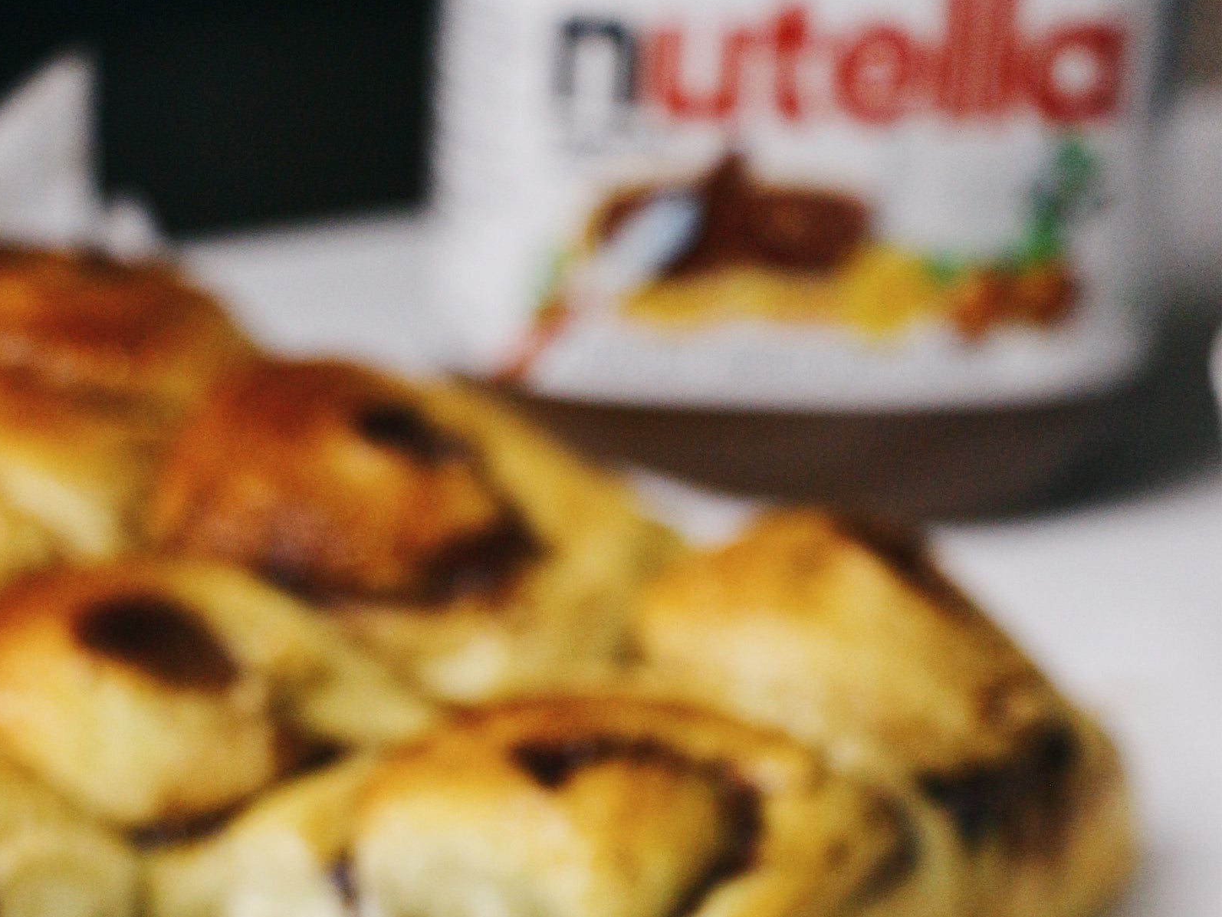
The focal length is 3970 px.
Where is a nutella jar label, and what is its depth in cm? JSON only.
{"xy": [796, 175], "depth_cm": 55.8}
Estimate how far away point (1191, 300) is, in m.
0.74
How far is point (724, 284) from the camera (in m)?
0.57
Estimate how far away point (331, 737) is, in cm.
44.5
